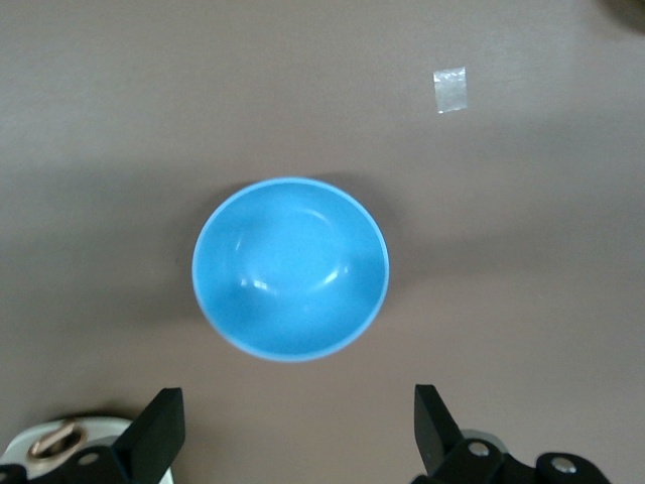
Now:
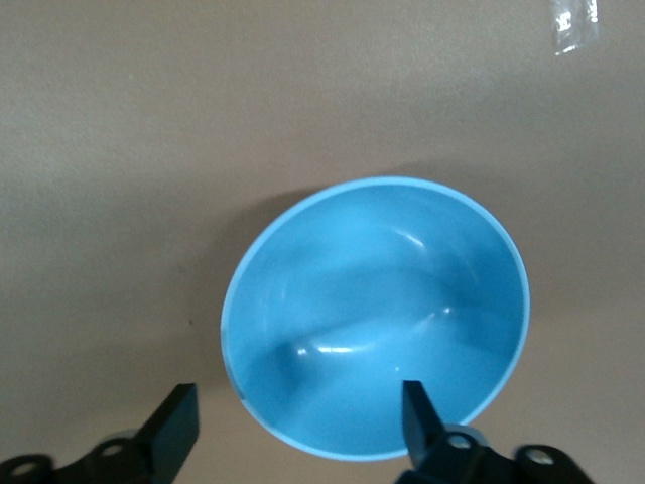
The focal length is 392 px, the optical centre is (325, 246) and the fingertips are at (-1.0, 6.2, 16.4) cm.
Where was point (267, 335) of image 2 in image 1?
[225, 274]
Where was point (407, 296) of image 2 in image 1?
[321, 260]
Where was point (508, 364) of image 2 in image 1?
[374, 306]
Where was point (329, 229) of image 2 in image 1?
[270, 206]
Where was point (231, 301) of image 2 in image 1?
[200, 247]
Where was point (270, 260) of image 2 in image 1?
[228, 222]
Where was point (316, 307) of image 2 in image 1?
[260, 259]
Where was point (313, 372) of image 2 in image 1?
[257, 302]
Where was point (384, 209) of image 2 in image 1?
[308, 199]
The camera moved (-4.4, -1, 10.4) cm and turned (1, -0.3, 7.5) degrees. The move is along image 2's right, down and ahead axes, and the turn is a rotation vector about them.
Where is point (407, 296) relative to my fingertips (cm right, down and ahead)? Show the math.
In image 1: (321, 260)
Lens distortion: small
With the camera's turn undone = (321, 260) rotated by (-1, 0.3, -7.5) degrees = (325, 267)
Shift in x = 325 - 407 = -82 px
Pixels from centre = 325 - 325 = 0 px
Depth = (focal length × move right - pixels from centre × move ahead) / shift = (392 × (-4.4) - 0 × 10.4) / (-82) = (-1724.8 - 0) / (-82) = -1724.8 / (-82) = 21.0 cm
Right of the camera = (x - centre x) × depth / focal length = (407 - 325) × 21.0 / 392 = 4.4 cm
Down from the camera = (y - centre y) × depth / focal length = (296 - 246) × 21.0 / 392 = 2.7 cm
Offset = (right, down, depth) - fingertips = (4.4, 2.7, 21.0) - (-1.0, 6.2, 16.4) = (5.4, -3.5, 4.6) cm
If I closed now, would that point be between the fingertips? no
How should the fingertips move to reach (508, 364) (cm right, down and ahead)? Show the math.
In image 1: (374, 306)
Lens distortion: small
With the camera's turn undone = (374, 306) rotated by (-1, 0.3, -7.5) degrees = (384, 306)
Shift in x = 384 - 508 = -124 px
Pixels from centre = 384 - 325 = 59 px
Depth = (focal length × move right - pixels from centre × move ahead) / shift = (392 × (-4.4) - 59 × 10.4) / (-124) = (-1724.8 - 613.6) / (-124) = -2338.4 / (-124) = 18.9 cm
Right of the camera = (x - centre x) × depth / focal length = (508 - 325) × 18.9 / 392 = 8.8 cm
Down from the camera = (y - centre y) × depth / focal length = (364 - 246) × 18.9 / 392 = 5.7 cm
Offset = (right, down, depth) - fingertips = (8.8, 5.7, 18.9) - (-1.0, 6.2, 16.4) = (9.8, -0.5, 2.5) cm
If I closed now, would that point be between the fingertips? no
